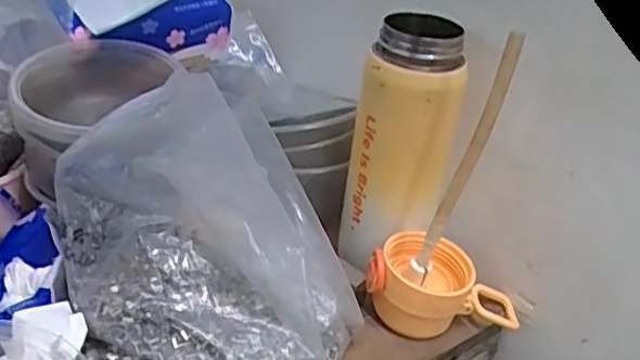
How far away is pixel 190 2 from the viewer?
0.520m

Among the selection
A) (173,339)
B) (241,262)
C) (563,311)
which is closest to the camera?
(173,339)

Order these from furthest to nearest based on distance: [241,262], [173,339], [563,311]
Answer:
[563,311] > [241,262] > [173,339]

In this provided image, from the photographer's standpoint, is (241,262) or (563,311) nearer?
(241,262)

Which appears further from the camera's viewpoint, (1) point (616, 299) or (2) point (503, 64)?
(1) point (616, 299)

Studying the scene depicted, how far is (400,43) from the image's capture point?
411 mm

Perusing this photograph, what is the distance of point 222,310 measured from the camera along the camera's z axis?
373 millimetres

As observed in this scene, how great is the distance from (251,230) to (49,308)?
12.1 centimetres

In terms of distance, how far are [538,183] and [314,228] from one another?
0.156 meters

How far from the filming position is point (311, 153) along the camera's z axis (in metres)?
0.485

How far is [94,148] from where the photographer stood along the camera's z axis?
360mm

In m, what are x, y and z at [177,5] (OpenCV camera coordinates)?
(-0.115, -0.140, 0.510)

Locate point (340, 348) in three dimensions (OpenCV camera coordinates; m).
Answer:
(0.013, 0.106, 0.398)

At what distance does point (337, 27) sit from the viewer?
837 millimetres

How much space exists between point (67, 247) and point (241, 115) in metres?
0.154

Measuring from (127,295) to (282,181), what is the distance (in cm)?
13.3

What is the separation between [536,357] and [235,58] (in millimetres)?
364

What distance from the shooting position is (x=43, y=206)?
0.427m

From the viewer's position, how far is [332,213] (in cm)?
52.9

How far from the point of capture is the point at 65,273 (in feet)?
1.255

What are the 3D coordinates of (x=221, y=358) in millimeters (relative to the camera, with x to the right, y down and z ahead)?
(-55, 100, 355)

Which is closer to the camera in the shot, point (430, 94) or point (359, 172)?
point (430, 94)

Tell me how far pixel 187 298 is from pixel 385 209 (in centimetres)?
16.4
